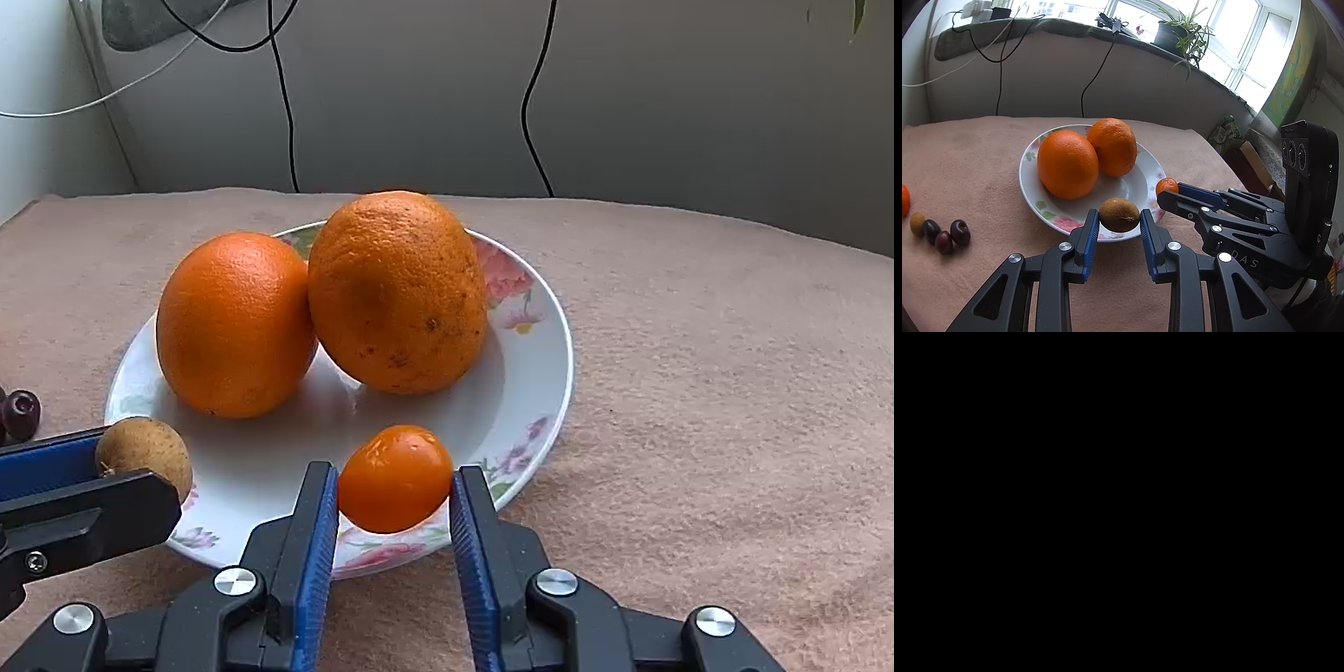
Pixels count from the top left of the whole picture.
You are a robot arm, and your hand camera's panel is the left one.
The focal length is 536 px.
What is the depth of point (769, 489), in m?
0.153
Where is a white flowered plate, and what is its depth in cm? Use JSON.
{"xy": [547, 354], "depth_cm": 18.2}
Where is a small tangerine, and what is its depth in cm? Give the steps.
Location: (393, 476)
Opposite edges: (348, 521), (444, 446)
Apparent size = √((444 - 348)² + (521 - 446)²) = 122 px
Actual size ≈ 2.8 cm
Depth = focal length · actual size / apparent size = 536 · 2.8 / 122 = 12.3 cm
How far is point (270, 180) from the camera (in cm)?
53.0
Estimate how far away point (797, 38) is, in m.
0.265
